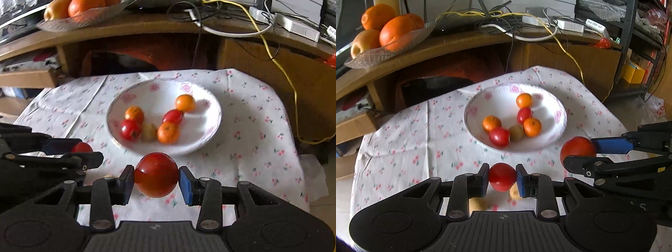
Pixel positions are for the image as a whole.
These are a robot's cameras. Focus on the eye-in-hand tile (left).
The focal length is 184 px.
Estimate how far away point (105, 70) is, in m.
0.493
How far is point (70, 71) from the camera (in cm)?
45.9
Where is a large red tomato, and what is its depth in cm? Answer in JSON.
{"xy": [156, 174], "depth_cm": 13.4}
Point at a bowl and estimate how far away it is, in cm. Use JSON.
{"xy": [213, 104], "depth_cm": 29.2}
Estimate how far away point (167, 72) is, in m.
0.400
